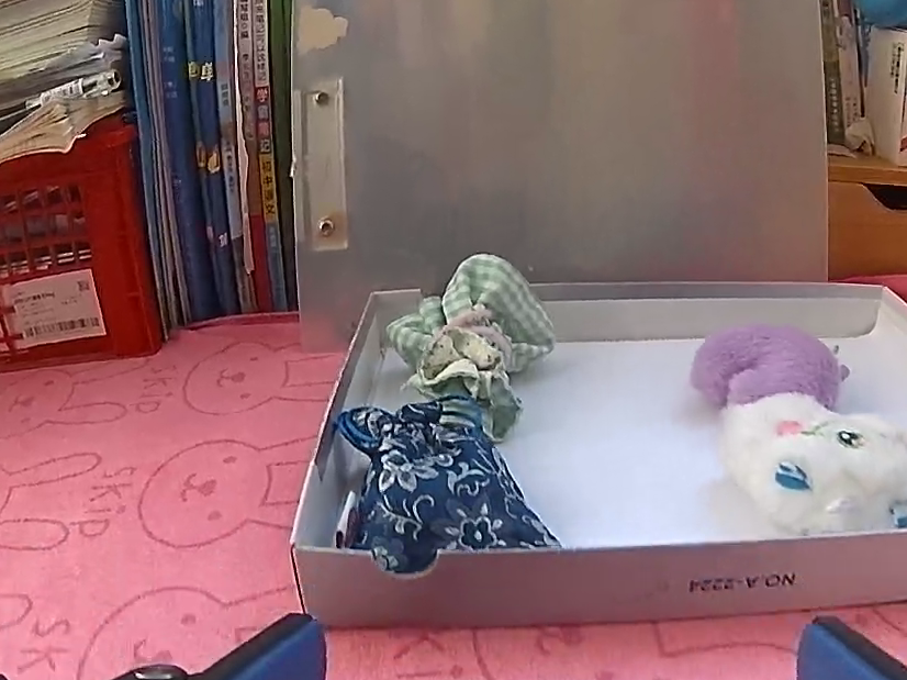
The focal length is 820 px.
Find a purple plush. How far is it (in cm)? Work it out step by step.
Pixel: (750, 361)
Endpoints: (692, 366), (846, 366)
Span in pixels = 846 - 692 = 154 px
Actual span: about 7.3 cm
Distance from the camera = focal length * actual span / span in pixels = 820 * 7.3 / 154 = 38.9 cm
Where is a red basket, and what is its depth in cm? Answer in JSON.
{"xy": [24, 263], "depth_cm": 39.9}
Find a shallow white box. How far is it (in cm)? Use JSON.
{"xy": [609, 452], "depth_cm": 35.3}
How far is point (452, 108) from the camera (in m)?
0.43
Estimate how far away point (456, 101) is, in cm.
43.1
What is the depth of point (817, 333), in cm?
45.7
